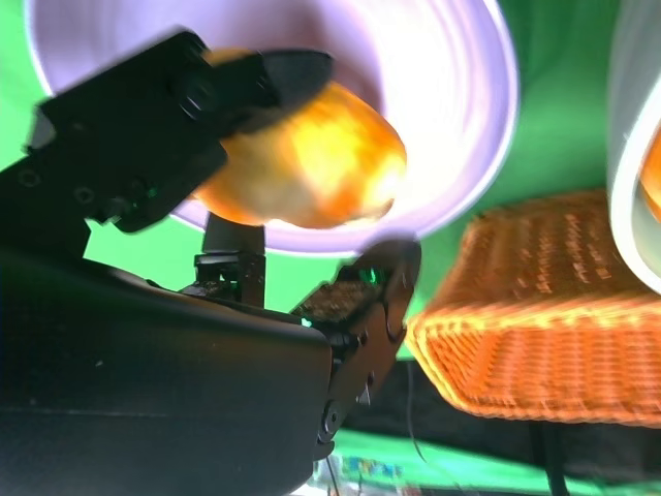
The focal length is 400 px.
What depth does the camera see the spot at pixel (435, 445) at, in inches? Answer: 27.5 inches
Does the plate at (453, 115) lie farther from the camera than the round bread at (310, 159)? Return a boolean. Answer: true
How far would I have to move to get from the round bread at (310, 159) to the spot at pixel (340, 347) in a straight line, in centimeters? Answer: 5.1 centimeters
